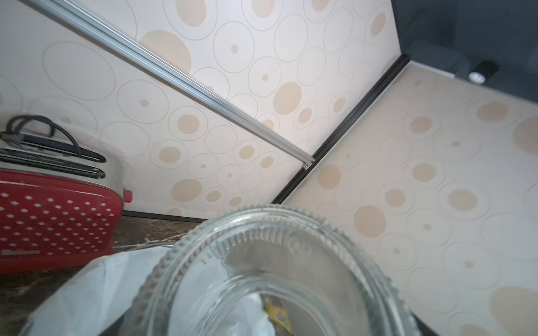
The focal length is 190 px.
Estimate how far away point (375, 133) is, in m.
0.739
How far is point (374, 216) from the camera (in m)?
0.664
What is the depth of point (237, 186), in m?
0.777
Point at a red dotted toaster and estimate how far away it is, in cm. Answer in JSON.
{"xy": [64, 195], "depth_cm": 33.1}
